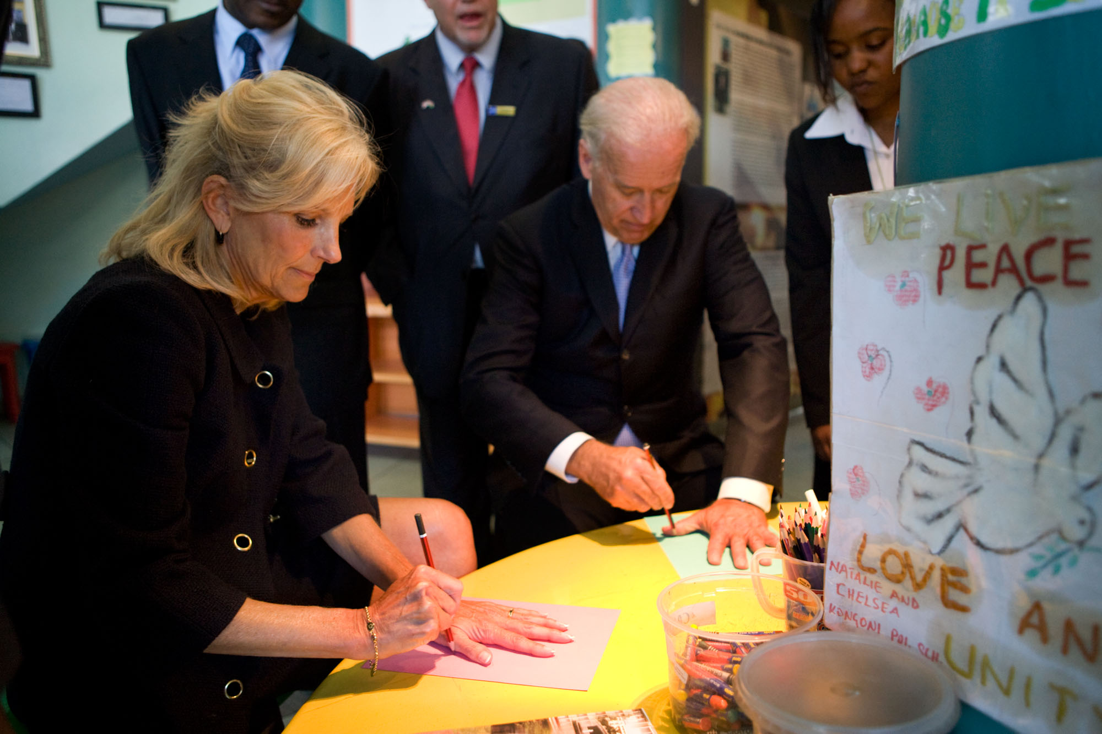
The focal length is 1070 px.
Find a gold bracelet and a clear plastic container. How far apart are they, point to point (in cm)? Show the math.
Gold bracelet: at (372, 638), depth ≈ 98.9 cm
Clear plastic container: at (845, 686), depth ≈ 72.4 cm
Gap across the image ≈ 36.7 cm
Depth gap = 98.9 − 72.4 = 26.5 cm
Distance = √(gap across the image² + depth gap²) = √(36.7² + 26.5²) = 45.3 cm
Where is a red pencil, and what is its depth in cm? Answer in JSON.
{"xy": [430, 564], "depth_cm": 108.3}
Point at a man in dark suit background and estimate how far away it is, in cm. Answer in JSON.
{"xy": [628, 343], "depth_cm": 160.8}
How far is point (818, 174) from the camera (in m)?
1.725
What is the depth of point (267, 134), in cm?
109.2
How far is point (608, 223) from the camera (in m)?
1.616
